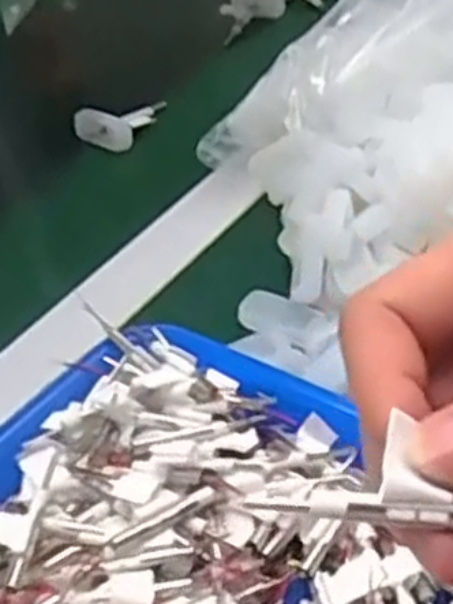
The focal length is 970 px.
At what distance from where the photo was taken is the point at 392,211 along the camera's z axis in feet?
1.409

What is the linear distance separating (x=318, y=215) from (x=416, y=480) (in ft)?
0.903

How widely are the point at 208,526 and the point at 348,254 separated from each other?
0.493 feet

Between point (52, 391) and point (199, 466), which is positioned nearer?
point (199, 466)

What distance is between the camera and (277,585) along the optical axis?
32.5 centimetres

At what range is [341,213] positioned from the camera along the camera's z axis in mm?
447

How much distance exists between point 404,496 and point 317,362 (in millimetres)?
226

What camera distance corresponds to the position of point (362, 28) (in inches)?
21.96

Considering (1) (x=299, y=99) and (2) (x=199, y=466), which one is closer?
(2) (x=199, y=466)

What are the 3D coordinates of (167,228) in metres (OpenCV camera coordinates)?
(-0.033, -0.041, 0.549)

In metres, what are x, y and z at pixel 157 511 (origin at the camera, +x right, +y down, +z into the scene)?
(-0.023, 0.071, 0.332)

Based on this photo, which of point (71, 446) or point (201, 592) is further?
point (71, 446)

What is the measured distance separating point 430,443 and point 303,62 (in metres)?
0.377

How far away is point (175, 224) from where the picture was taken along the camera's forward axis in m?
0.547

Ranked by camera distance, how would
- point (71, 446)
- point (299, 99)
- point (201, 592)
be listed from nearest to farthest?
point (201, 592) → point (71, 446) → point (299, 99)

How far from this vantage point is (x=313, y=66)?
0.516 metres

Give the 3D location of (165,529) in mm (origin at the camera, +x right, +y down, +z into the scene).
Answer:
(-20, 77, 333)

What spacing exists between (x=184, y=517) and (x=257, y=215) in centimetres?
21.3

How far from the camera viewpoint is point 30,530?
323mm

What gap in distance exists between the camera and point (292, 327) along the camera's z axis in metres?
0.435

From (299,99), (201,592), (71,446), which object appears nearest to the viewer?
(201,592)

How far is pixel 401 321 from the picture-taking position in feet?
0.690

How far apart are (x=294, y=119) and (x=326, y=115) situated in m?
0.020
